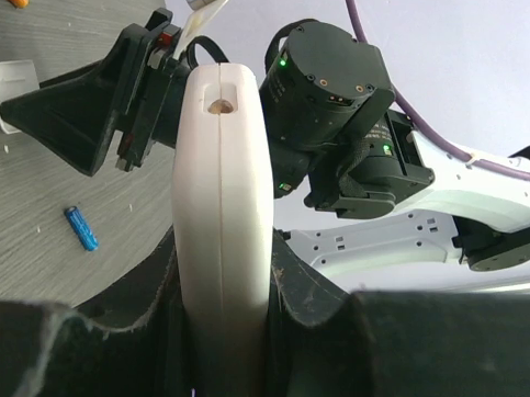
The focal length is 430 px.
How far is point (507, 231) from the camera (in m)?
0.42
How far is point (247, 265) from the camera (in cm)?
7.7
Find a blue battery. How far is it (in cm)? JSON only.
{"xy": [78, 224], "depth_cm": 35.1}
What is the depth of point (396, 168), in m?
0.30
